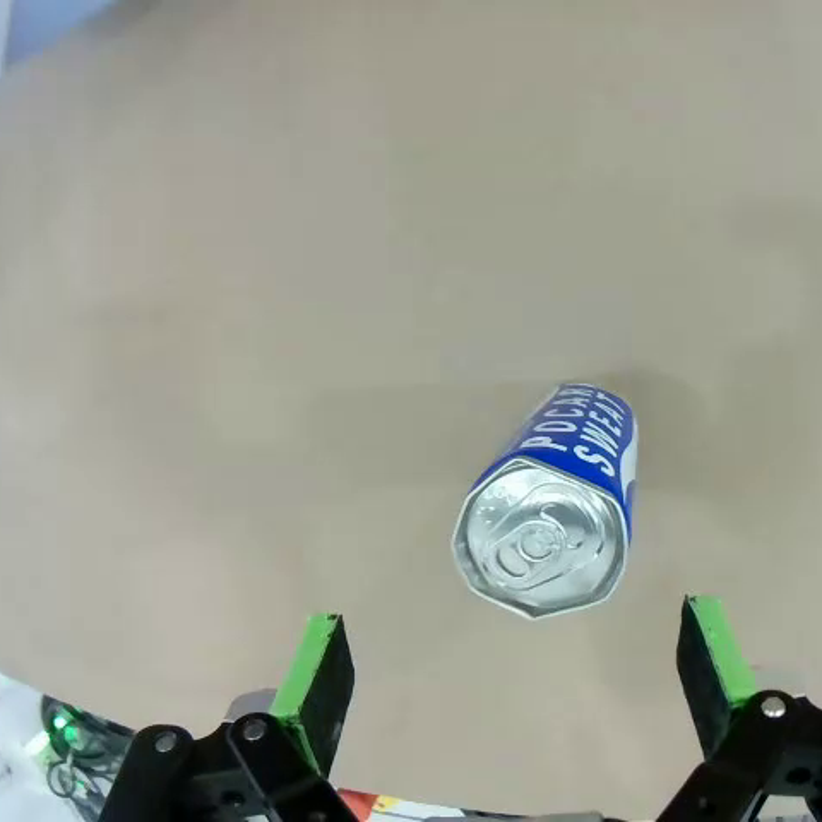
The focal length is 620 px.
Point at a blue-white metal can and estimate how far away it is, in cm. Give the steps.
Location: (542, 540)
Edges: (490, 466), (630, 535)
Apparent size = sqrt((630 - 490)^2 + (535 - 466)^2) = 156 px
Physical size: about 4.5 cm
Distance from the camera = focal length * physical size / apparent size = 620 * 4.5 / 156 = 17.9 cm
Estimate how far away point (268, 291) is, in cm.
33.0
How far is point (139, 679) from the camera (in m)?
0.44
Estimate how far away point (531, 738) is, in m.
0.35
